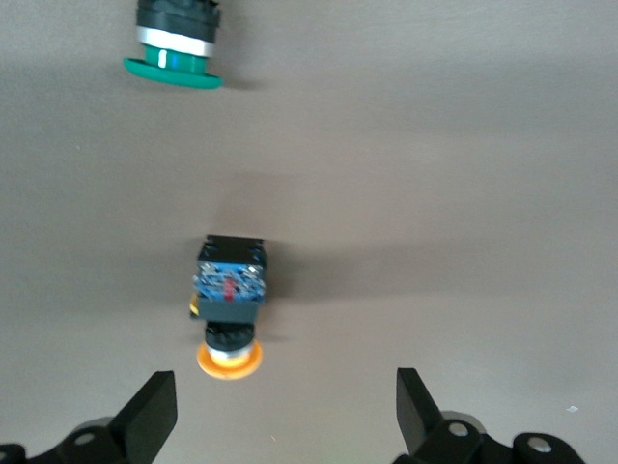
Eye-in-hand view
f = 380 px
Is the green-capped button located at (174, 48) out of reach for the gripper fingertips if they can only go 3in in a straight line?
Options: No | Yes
Yes
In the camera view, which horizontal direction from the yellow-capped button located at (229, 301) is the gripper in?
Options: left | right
right
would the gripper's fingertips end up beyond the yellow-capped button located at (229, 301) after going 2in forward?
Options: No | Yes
Yes
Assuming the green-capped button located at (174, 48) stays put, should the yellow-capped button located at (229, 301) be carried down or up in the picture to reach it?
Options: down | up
up
